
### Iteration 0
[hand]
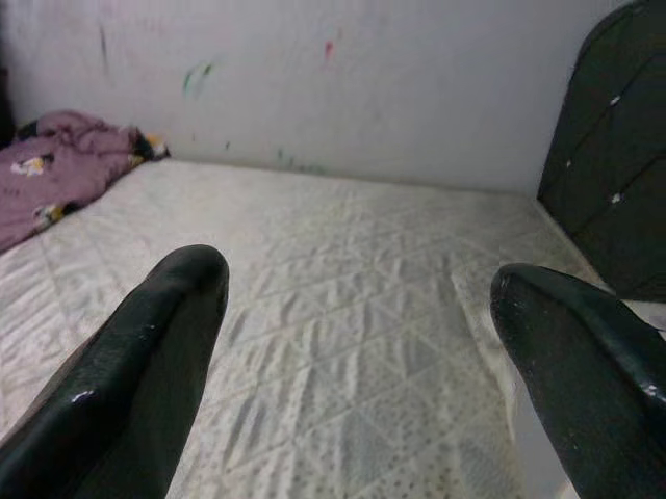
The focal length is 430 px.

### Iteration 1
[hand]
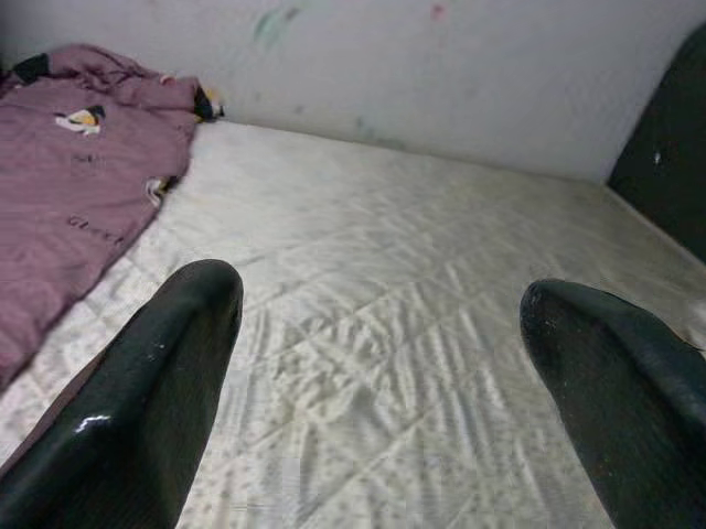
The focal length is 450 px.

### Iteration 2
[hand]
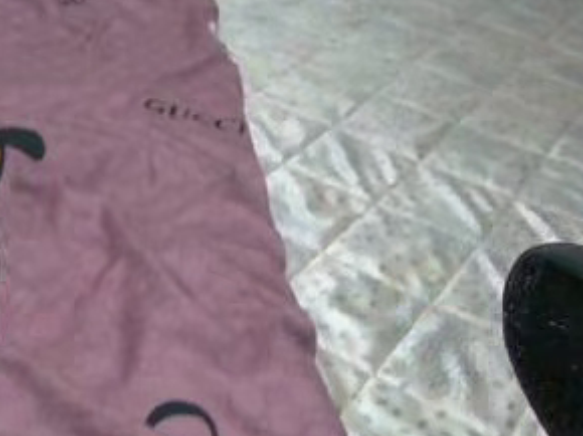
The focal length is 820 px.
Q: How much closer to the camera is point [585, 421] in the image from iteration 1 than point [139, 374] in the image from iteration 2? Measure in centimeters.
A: 40.4
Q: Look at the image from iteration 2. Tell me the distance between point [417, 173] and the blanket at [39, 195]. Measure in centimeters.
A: 35.0
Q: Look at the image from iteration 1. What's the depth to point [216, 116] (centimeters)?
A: 126.0
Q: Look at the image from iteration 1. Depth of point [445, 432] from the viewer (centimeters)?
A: 53.8
